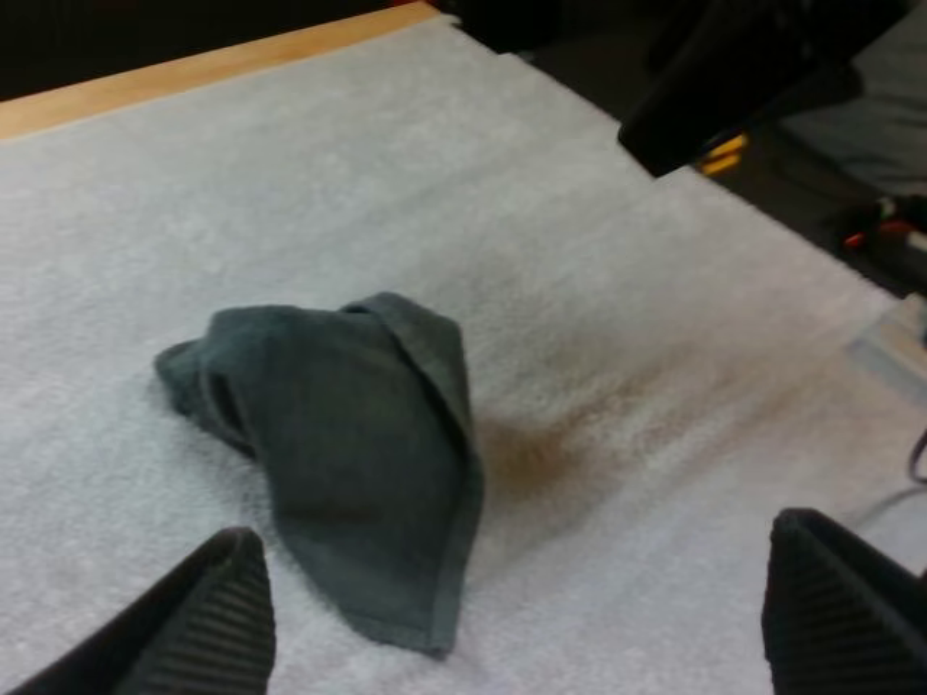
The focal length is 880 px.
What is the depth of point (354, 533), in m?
0.448
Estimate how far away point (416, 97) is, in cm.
79.7
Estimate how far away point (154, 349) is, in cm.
53.7
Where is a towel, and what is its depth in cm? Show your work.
Location: (349, 401)
Opposite edges: (277, 524), (465, 374)
Span in the image = sqrt((465 - 277)**2 + (524 - 374)**2) = 241 px
True span ~ 12.2 cm
Depth = focal length * true span / span in the image = 880 * 12.2 / 241 = 44.5 cm
